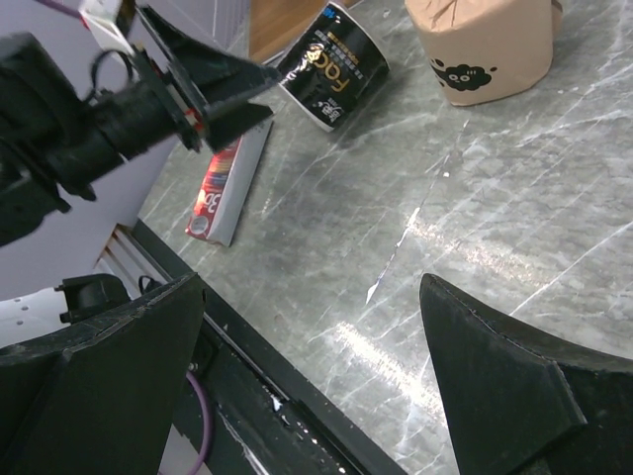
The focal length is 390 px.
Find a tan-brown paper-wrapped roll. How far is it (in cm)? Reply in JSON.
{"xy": [489, 48], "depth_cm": 31.7}
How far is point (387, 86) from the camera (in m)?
0.466
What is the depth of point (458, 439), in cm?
10.6
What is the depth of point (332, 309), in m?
0.418
